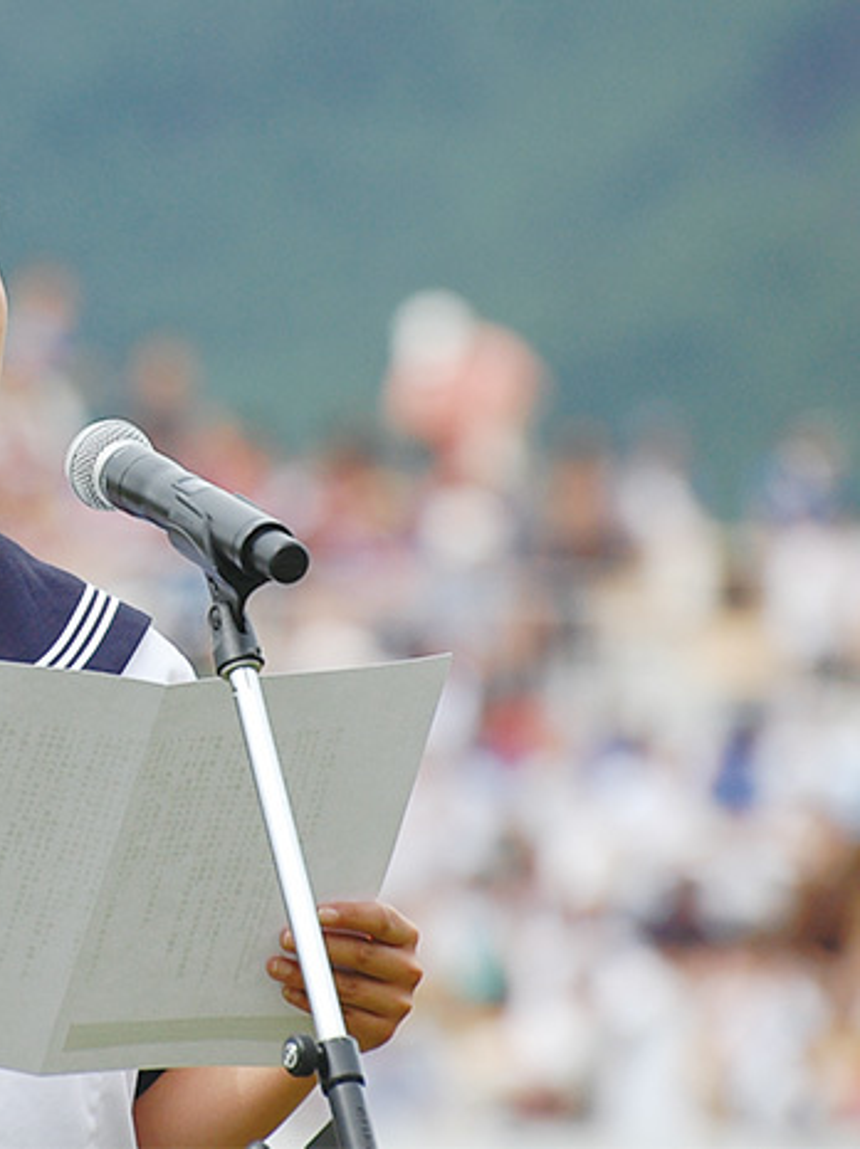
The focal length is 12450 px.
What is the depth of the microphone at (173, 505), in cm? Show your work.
Opposite edges: (74, 439), (294, 584)
Real size parallel to the image plane ≈ 15.6 cm
Apparent size = sqrt((294 - 74)^2 + (584 - 439)^2) = 263 px
Distance = focal length * real size / apparent size = 12450 * 15.6 / 263 = 738.5 cm
